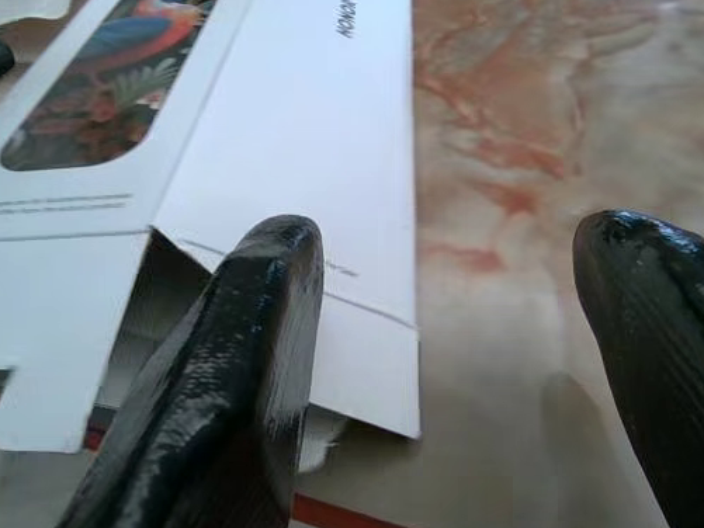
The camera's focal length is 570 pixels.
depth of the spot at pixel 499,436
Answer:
104 mm from the camera.
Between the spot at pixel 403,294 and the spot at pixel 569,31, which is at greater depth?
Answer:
The spot at pixel 569,31 is more distant.
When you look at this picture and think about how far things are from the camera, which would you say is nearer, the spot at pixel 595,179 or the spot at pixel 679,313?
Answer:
That would be the spot at pixel 679,313.
